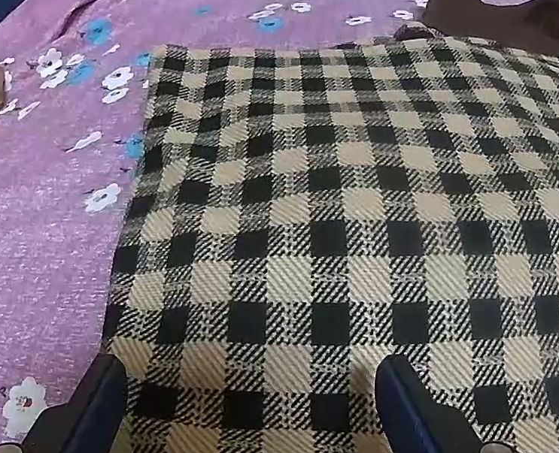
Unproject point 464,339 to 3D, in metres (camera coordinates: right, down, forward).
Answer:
(0.059, 0.035, 0.135)

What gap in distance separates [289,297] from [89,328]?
9.7 cm

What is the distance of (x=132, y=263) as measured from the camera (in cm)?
16.7

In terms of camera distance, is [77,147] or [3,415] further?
[77,147]

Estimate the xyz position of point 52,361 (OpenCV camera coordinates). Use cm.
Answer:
(-9.6, 5.7, 17.4)

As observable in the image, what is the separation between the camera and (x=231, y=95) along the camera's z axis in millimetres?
231

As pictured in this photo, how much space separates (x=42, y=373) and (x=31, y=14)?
0.377m

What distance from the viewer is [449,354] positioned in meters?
0.134

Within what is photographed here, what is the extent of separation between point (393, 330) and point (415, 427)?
5.5 centimetres

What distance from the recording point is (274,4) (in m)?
0.403

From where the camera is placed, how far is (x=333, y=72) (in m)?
0.240

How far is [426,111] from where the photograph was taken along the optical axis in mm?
204

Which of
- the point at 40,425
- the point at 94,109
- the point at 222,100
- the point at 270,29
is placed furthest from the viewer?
the point at 270,29

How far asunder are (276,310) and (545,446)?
95 mm

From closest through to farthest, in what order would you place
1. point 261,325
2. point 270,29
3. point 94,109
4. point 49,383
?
point 261,325, point 49,383, point 94,109, point 270,29

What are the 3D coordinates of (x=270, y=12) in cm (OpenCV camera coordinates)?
(-0.6, -19.3, 38.6)

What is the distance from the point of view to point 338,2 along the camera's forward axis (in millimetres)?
391

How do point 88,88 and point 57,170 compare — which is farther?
point 88,88

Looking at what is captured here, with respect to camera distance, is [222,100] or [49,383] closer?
[49,383]

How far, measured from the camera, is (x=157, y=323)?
14.9cm

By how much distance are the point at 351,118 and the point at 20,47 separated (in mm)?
342

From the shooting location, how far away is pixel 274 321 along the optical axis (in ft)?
0.463

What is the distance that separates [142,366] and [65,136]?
20.7 centimetres
